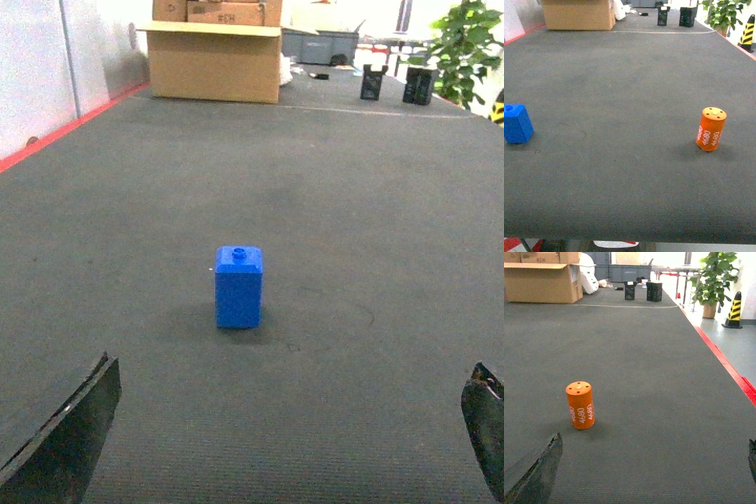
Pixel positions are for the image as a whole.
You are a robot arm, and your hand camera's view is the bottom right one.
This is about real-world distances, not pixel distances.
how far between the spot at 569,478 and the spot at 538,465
~28.2 cm
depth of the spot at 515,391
~53.9 cm
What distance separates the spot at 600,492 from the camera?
~31.2 cm
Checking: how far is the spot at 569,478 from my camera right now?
~32.9 cm
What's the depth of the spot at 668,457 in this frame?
~36.0 cm
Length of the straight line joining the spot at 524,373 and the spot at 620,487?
~44.5 cm
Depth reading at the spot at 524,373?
~62.4 cm
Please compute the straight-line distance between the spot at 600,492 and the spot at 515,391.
~34.9 cm
